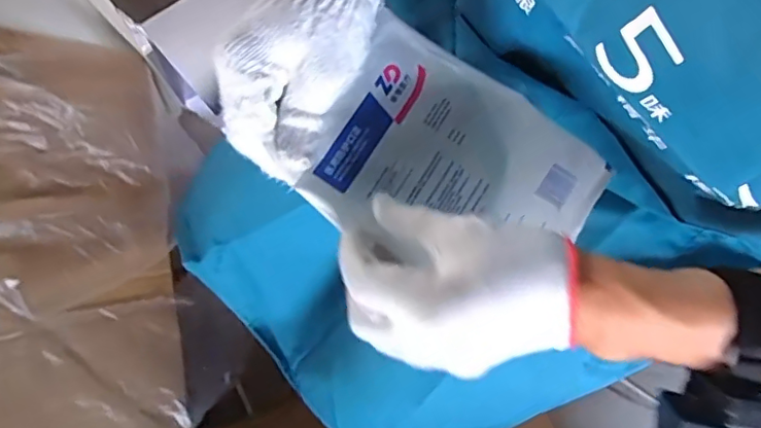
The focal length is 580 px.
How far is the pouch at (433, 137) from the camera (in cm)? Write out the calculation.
Edge pixels: (347, 92), (575, 239)
Real size: about 17.0 cm
Apparent size = sqrt((575 - 347)^2 + (239 - 92)^2) = 271 px
Distance = focal length * real size / apparent size = 580 * 17.0 / 271 = 36.4 cm
